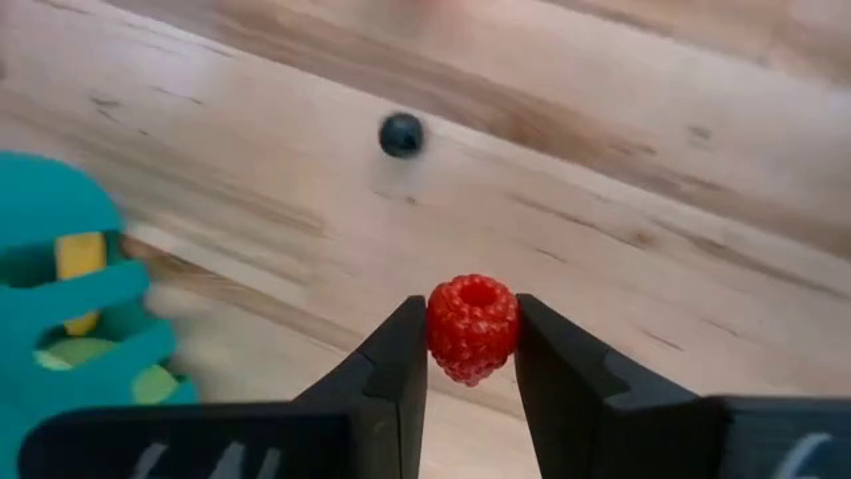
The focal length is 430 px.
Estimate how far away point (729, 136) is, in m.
0.13
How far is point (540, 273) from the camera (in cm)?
15.2
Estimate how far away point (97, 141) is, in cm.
17.5
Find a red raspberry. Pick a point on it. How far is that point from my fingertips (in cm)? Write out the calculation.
Where the fingertips would meet: pixel (475, 313), depth ≈ 10.9 cm
Red raspberry: pixel (471, 326), depth ≈ 9.5 cm
Forward = object depth - fingertip depth = 9.5 - 10.9 = -1.4 cm
Right of the fingertips ≈ -0.2 cm
Down from the fingertips ≈ 0.0 cm
Straight-line distance = sqrt(forward^2 + right^2 + down^2) = sqrt((-1.4)^2 + (-0.2)^2 + 0.0^2) = 1.4 cm
